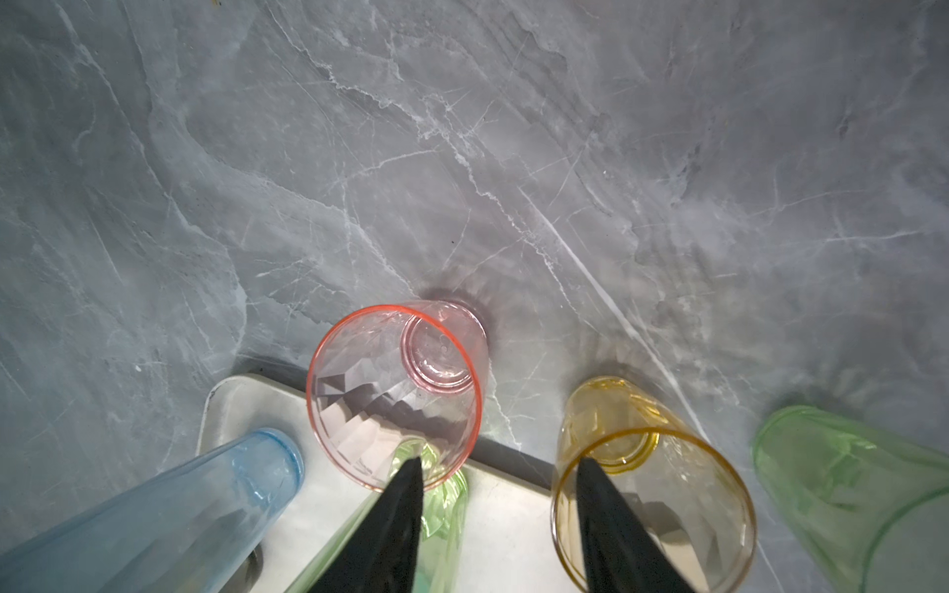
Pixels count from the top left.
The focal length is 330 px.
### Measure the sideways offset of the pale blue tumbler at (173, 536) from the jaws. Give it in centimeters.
16.2 cm left

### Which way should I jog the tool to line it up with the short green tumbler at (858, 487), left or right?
right

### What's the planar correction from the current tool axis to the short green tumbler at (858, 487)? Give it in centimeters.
16.1 cm right; 5.4 cm down

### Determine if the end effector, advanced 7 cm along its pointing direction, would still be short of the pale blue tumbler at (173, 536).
no

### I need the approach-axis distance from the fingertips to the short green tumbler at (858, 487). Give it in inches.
1.2 in

